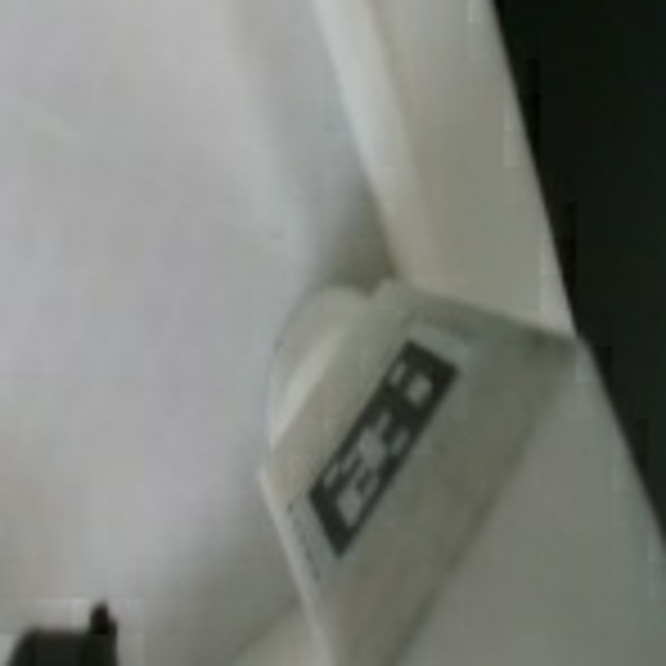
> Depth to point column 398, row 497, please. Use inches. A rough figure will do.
roughly 4 inches
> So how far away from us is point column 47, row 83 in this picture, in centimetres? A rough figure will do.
roughly 15 centimetres
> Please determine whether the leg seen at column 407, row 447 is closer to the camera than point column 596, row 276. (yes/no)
yes
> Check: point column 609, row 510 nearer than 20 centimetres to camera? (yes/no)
yes
